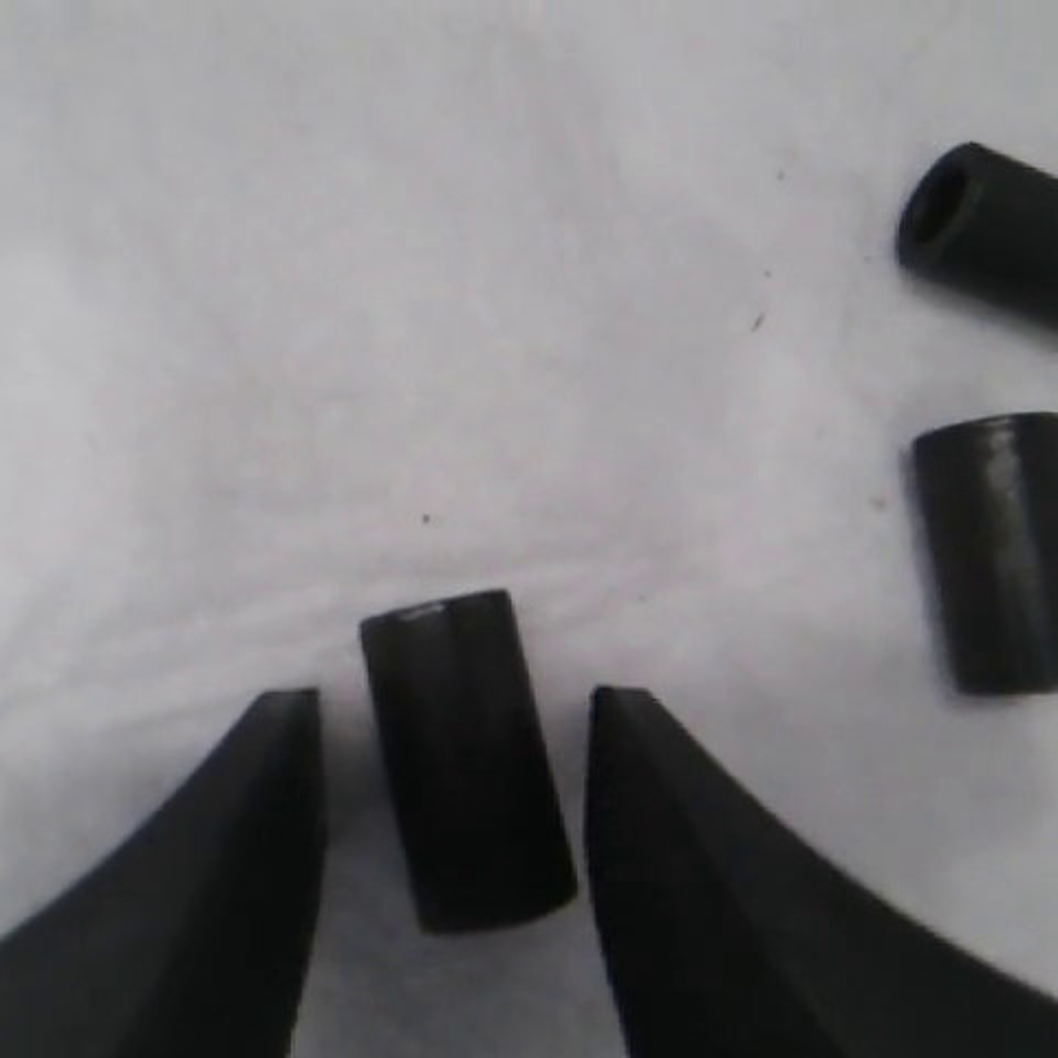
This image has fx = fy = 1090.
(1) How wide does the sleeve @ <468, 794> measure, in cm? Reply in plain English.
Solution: The true width of the sleeve @ <468, 794> is 1.7 centimeters.
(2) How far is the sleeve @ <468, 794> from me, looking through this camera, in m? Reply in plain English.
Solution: The z-distance from the camera to the sleeve @ <468, 794> is 0.108 meters.
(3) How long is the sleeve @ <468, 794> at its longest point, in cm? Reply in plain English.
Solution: The longest measurement of the sleeve @ <468, 794> is around 3.2 centimeters.
